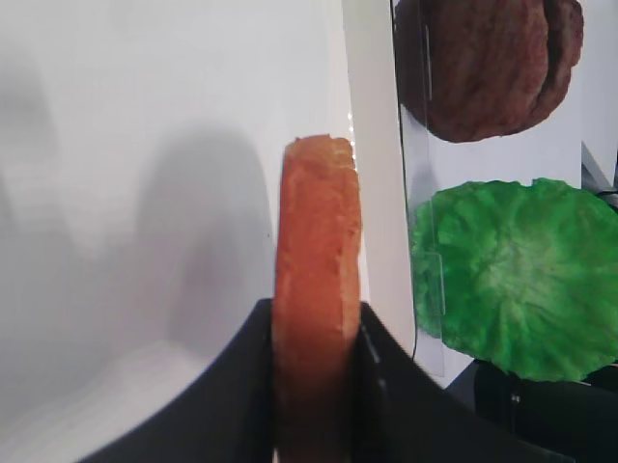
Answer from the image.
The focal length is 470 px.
- Please verify whether the lens is less than 12 cm from the spot at pixel [390, 133]. Answer in JSON.
- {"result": false}
- Can you estimate how far the spot at pixel [391, 412] is from the spot at pixel [164, 116], in centimetres? Answer in JSON.
- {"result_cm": 14.0}
- what depth is the spot at pixel [391, 412] at
[centimetres] Answer in JSON.
- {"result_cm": 7.0}
- At what distance from the camera does the spot at pixel [556, 126] appear, in centimetres? Answer in JSON.
- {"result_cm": 51.3}
- From where this photo was taken, how far away is the spot at pixel [472, 274], in centimetres? Answer in JSON.
- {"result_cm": 28.7}
- What's the depth of the spot at pixel [21, 244] in this frame, in centimetres? Answer in JSON.
- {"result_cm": 14.6}
- How far is the spot at pixel [296, 328] from me, looking through this camera, in centimetres? Answer in JSON.
- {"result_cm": 8.8}
